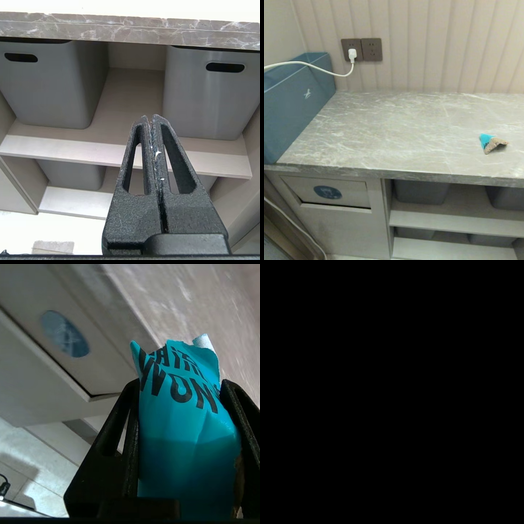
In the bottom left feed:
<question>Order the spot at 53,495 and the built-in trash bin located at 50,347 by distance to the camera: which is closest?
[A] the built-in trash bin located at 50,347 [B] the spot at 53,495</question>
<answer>[A] the built-in trash bin located at 50,347</answer>
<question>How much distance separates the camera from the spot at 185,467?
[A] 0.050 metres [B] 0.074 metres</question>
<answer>[B] 0.074 metres</answer>
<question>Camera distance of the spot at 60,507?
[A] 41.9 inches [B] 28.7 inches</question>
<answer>[A] 41.9 inches</answer>
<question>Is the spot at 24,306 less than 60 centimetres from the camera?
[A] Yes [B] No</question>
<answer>[A] Yes</answer>
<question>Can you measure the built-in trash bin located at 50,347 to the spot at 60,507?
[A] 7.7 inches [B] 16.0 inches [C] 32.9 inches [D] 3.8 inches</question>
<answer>[C] 32.9 inches</answer>
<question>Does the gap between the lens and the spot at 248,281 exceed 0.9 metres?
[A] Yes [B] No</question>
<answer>[B] No</answer>
